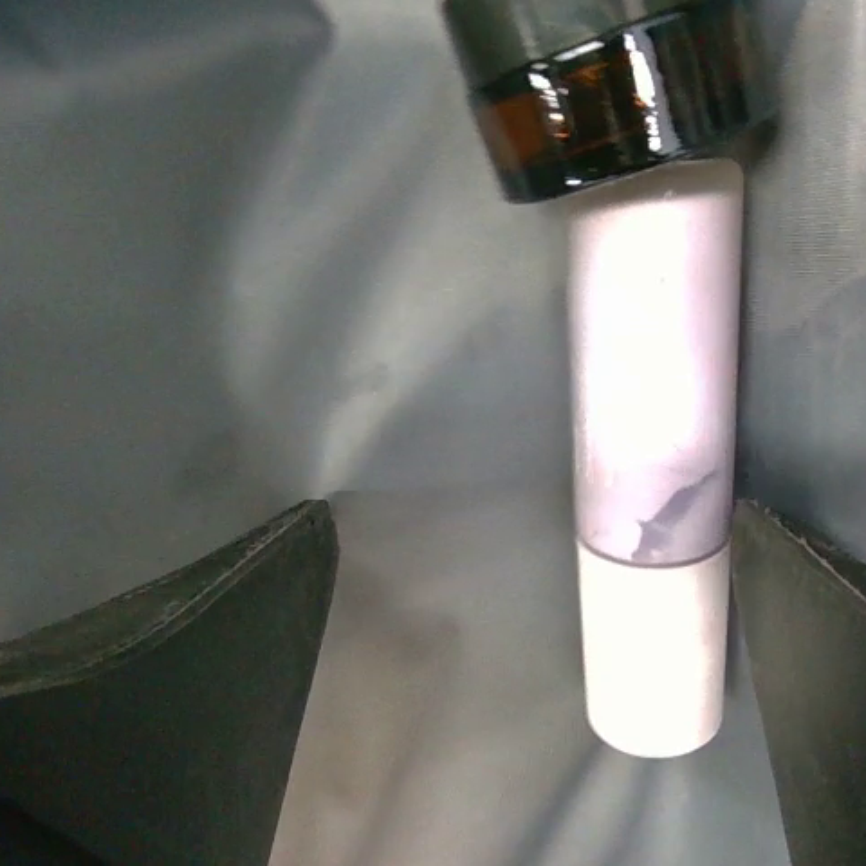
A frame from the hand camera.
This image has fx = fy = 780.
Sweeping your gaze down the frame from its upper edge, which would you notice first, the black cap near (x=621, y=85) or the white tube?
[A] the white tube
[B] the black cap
B
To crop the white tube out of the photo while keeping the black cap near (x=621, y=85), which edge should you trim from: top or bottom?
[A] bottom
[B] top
A
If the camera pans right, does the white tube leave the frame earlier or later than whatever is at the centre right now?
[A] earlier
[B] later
B
